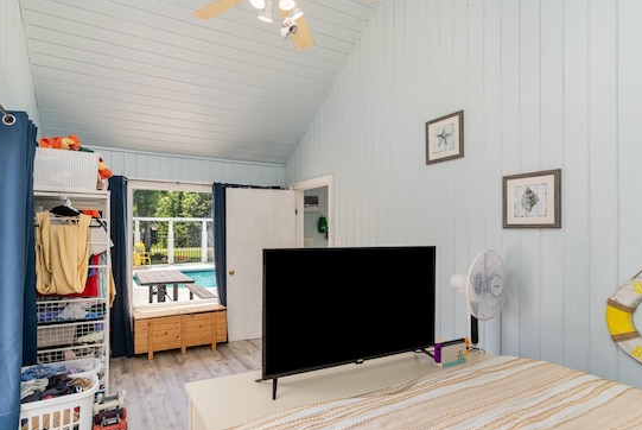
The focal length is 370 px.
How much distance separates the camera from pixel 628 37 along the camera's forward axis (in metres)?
1.62

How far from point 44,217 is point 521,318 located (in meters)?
2.97

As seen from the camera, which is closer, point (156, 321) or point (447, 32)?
point (447, 32)

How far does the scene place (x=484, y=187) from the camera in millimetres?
2223

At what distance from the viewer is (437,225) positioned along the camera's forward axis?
252 cm

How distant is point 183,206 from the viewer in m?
5.90

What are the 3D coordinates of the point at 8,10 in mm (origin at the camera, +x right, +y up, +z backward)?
(-1765, 1156, -2139)

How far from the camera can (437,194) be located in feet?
8.32

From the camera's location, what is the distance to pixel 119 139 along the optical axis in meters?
3.80

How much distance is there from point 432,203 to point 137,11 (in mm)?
2486

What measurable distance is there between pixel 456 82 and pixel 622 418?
197 cm

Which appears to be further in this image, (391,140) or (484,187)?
(391,140)

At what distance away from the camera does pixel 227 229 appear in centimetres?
437

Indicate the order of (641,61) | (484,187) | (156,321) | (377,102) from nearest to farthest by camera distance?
1. (641,61)
2. (484,187)
3. (377,102)
4. (156,321)

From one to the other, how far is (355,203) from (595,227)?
1935 mm

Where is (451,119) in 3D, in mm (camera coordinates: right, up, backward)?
(852, 622, -2435)

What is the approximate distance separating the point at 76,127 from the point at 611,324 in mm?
4283

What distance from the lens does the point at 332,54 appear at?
3.43m

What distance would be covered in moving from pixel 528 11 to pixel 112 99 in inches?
127

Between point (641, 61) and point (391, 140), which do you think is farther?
point (391, 140)

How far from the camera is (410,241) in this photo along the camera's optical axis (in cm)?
274

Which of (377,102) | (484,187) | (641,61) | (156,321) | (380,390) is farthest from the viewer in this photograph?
(156,321)

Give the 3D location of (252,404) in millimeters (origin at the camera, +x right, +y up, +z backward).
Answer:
(-231, -635, -1230)
